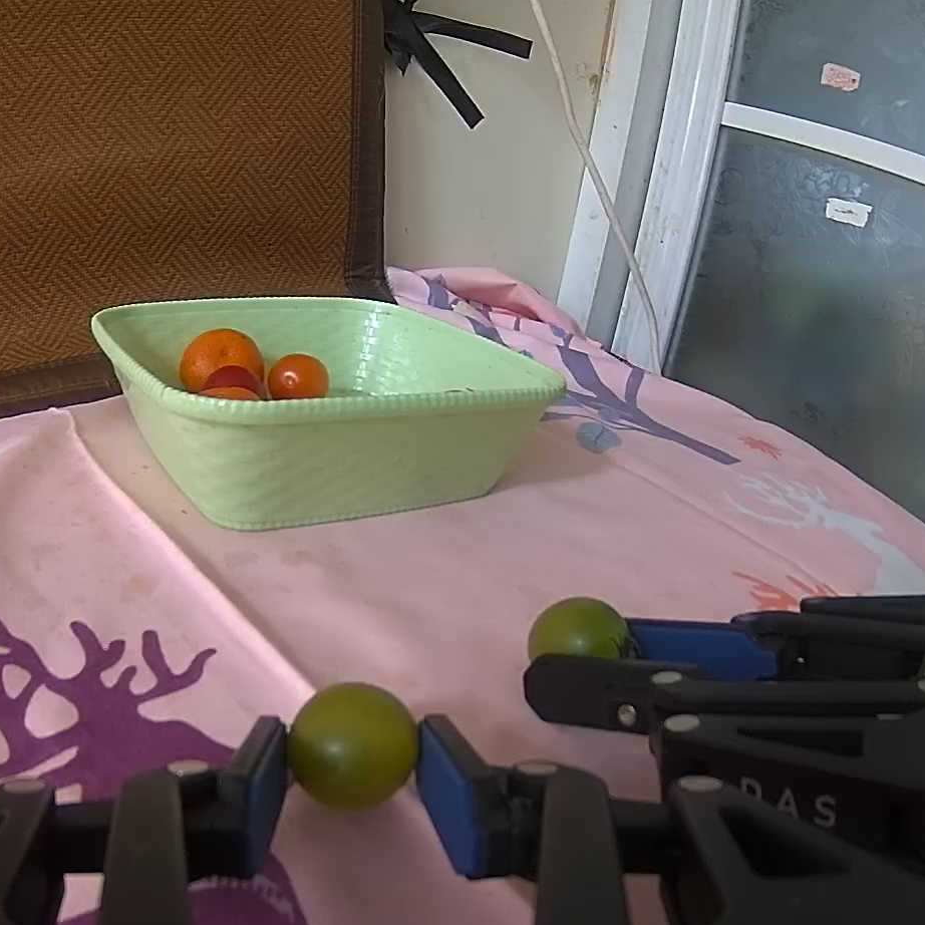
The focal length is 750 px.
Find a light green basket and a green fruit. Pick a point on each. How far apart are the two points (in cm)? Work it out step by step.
Light green basket: pixel (424, 415), depth ≈ 25.9 cm
Green fruit: pixel (352, 741), depth ≈ 14.3 cm
Gap across the image ≈ 8.9 cm
Depth gap = 25.9 − 14.3 = 11.6 cm
Distance = √(gap across the image² + depth gap²) = √(8.9² + 11.6²) = 14.6 cm
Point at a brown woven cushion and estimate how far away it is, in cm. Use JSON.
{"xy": [73, 98], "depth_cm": 35.9}
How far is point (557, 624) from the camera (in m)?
0.204
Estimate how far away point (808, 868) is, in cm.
7.2
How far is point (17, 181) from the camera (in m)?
0.366
